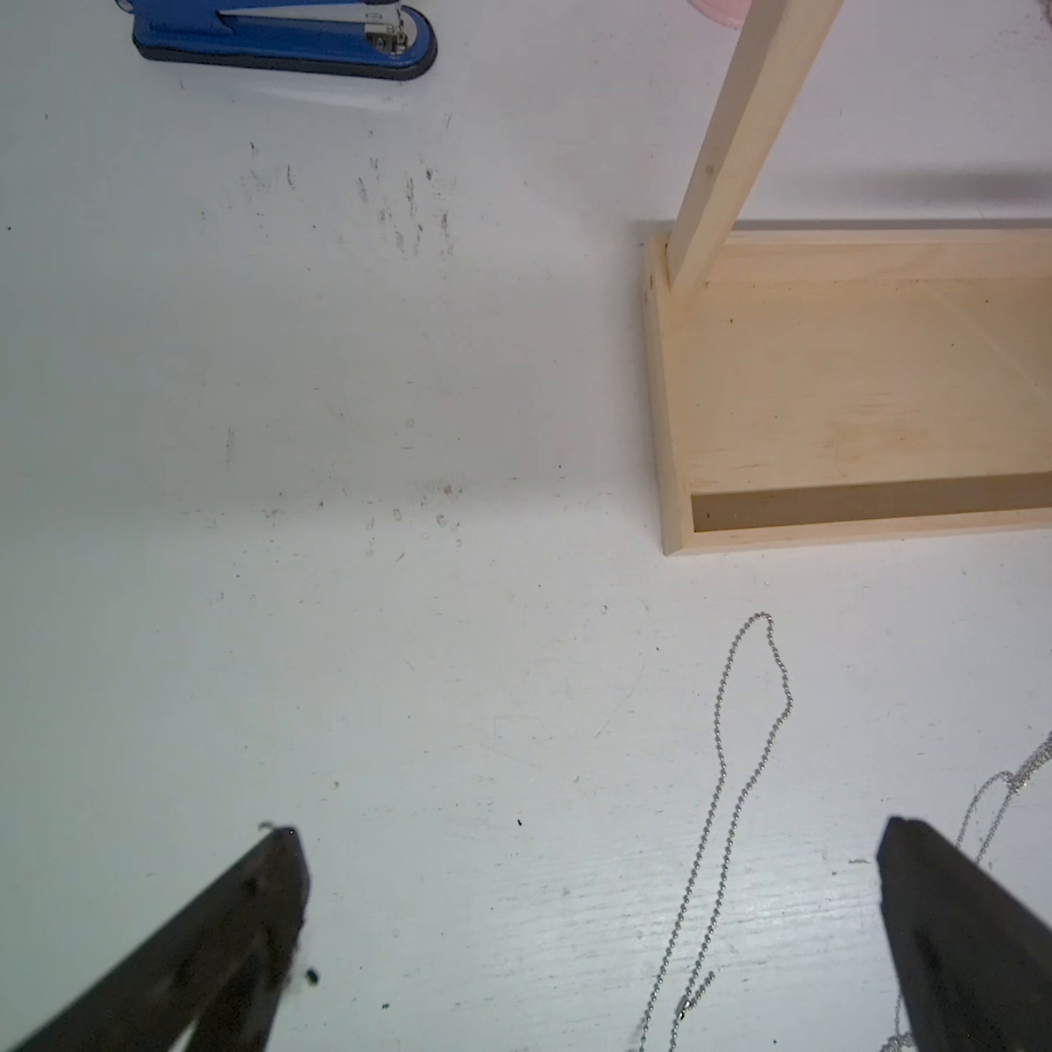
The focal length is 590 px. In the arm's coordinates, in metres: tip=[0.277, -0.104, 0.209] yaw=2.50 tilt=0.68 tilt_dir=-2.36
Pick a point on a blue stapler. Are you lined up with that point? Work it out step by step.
Blue stapler: at (351, 38)
Where the gripper would land, going straight down: (553, 714)
Offset right in the picture ≈ -0.115 m
Offset up in the picture ≈ 0.336 m
Picture right, in the arm's axes = (cos(yaw), sin(yaw)) = (cos(2.50), sin(2.50)) = (-0.801, 0.598)
Picture up, in the arm's axes = (-sin(yaw), cos(yaw)) = (-0.598, -0.801)
Move = offset right × picture right + offset up × picture up = -0.115 × (-0.801, 0.598) + 0.336 × (-0.598, -0.801) = (-0.109, -0.338) m
Goal = tip + move = (0.277, -0.104) + (-0.109, -0.338) = (0.168, -0.442) m
Length of the move = √((-0.109)² + (-0.338)²) = 0.355 m
Lined up (within 0.02 m)? 0.355 ≥ 0.02, so no
